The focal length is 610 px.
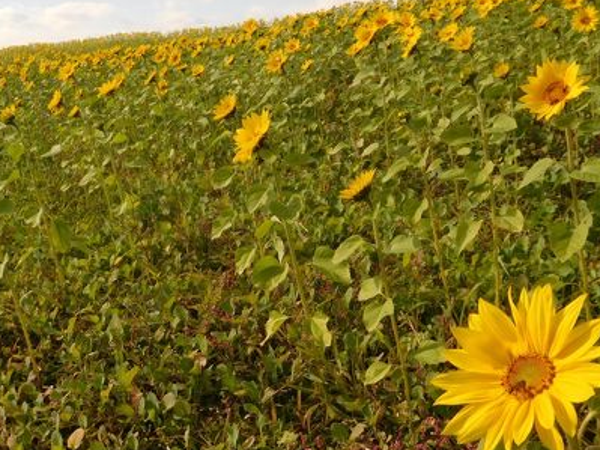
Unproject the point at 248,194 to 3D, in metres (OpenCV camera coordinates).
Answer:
(-0.20, -0.12, 2.40)

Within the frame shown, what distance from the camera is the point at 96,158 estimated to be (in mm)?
4017

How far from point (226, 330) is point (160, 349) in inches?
12.8

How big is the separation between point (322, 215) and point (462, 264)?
39.9 inches

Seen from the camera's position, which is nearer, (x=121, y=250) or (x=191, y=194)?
(x=121, y=250)

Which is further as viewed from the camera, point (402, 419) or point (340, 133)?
point (340, 133)

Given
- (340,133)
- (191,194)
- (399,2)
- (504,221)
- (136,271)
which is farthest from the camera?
(399,2)

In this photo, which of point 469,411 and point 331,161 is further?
point 331,161

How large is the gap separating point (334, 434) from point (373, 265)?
1.18m

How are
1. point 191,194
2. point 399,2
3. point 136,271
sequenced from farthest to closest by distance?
point 399,2, point 191,194, point 136,271

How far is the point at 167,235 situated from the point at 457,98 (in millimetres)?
2619

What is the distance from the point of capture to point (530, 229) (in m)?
3.16

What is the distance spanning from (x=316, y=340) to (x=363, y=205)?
1380 mm

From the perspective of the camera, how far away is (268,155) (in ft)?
8.28

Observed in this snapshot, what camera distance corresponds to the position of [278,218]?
2.28 meters

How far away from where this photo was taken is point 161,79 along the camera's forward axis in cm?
617

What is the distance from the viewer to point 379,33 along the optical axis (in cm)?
480

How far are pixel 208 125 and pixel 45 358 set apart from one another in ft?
11.0

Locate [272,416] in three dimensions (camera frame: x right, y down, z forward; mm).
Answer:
(-102, 722, 2265)

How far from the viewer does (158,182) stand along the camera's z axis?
4.51m

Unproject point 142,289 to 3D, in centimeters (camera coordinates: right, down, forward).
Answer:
(-82, 33, 310)

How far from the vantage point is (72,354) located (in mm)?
2640

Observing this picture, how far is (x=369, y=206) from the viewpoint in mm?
3563
